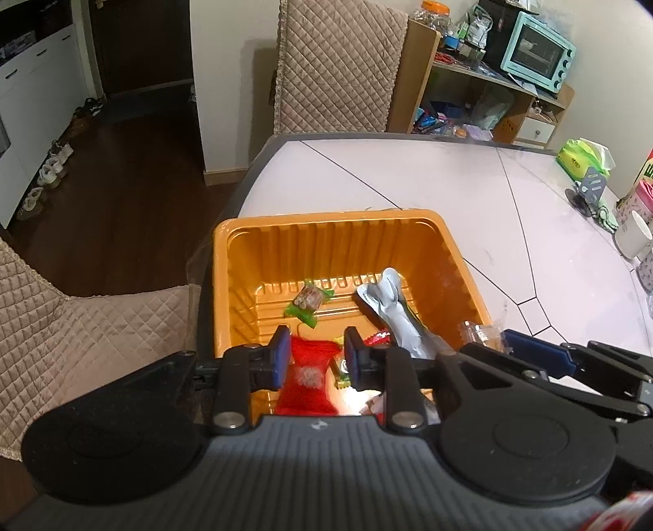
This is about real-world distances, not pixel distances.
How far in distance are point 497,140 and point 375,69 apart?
720 millimetres

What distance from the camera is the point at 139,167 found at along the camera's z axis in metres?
1.481

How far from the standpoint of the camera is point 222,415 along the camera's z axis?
0.201ft

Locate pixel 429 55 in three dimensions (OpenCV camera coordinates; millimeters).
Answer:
(349, -641, 761)

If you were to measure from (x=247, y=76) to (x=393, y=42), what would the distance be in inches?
23.55

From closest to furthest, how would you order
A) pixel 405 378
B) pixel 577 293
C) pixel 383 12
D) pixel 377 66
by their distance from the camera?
pixel 405 378, pixel 577 293, pixel 383 12, pixel 377 66

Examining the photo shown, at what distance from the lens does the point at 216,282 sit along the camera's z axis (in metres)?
0.216

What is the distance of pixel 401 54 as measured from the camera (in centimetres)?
88.3

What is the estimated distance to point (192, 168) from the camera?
4.933ft

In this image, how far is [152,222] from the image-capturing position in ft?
4.129

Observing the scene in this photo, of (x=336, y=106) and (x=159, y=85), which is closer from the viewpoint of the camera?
(x=336, y=106)

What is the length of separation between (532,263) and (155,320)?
2.338ft

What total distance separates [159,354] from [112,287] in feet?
2.367

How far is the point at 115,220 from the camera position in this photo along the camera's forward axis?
1240 millimetres

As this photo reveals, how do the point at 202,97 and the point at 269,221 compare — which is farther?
the point at 202,97

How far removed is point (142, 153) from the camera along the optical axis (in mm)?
1563

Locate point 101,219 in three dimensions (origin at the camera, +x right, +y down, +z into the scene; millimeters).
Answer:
(-1093, -197, 1237)

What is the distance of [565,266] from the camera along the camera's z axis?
37.4 cm

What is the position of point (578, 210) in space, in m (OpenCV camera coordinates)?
(0.577, -0.107, 0.486)

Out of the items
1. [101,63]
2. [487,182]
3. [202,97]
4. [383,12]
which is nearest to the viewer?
[487,182]

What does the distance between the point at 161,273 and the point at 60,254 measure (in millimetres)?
632

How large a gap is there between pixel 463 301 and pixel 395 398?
0.205 m

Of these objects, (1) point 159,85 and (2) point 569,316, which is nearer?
(2) point 569,316
